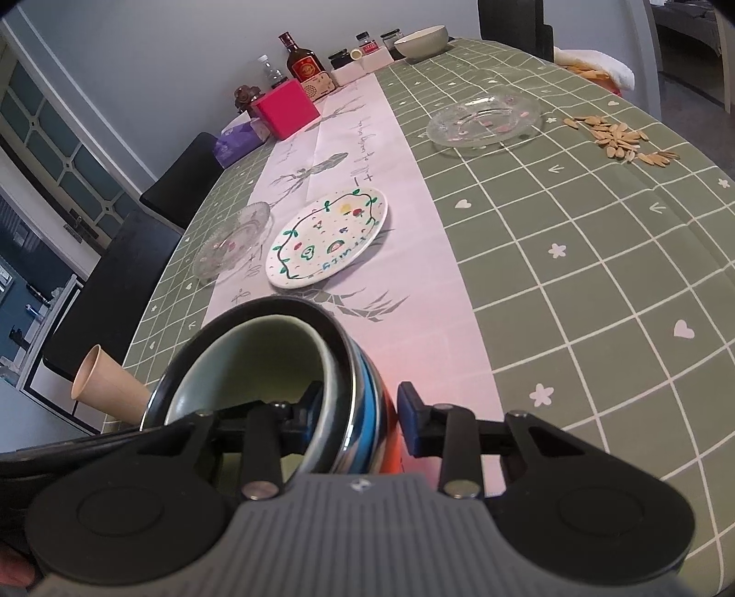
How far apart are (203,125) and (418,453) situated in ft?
4.311

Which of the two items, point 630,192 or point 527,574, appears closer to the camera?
point 527,574

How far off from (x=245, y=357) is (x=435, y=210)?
22.2 cm

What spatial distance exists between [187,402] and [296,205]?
365 mm

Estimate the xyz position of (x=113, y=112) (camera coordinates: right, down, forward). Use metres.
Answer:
(-0.967, -0.770, 0.916)

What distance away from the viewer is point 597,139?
0.255 meters

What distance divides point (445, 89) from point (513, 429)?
0.601 metres

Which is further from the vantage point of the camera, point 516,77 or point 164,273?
point 164,273

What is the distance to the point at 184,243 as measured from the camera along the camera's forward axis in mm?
631

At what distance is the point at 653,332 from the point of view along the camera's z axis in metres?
0.145

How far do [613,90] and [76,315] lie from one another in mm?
1395

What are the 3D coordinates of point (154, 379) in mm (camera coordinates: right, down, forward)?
(-260, 88, 372)

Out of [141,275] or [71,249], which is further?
[71,249]

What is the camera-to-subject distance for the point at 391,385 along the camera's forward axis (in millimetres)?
216

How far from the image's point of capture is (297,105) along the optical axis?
711mm

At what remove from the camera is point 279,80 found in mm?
907

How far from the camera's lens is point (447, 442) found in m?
0.075

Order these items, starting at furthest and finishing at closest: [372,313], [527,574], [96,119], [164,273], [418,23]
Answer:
[96,119] → [418,23] → [164,273] → [372,313] → [527,574]

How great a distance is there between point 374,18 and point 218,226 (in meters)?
0.836

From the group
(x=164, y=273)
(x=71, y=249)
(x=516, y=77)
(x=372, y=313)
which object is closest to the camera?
(x=372, y=313)

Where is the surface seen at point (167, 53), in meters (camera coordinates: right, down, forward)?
(-0.666, -0.883, 0.792)

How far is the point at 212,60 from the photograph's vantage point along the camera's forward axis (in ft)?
2.785

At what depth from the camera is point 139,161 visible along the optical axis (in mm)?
1095
